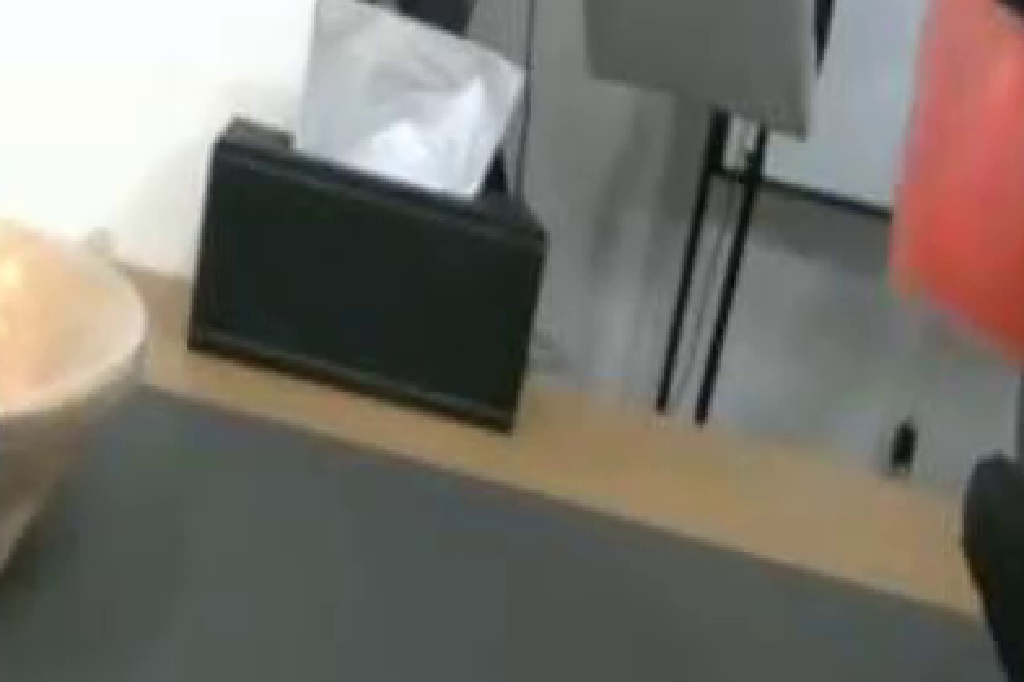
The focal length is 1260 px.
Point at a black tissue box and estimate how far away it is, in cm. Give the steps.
Pixel: (343, 278)
Endpoints: (203, 230), (533, 318)
Size in the image = sqrt((533 - 203)^2 + (318 - 230)^2) = 342 px
True size ≈ 19.1 cm
Distance from the camera = focal length * true size / size in the image = 1260 * 19.1 / 342 = 70.4 cm
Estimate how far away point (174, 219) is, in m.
0.857
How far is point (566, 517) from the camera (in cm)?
63.1
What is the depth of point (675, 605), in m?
0.564
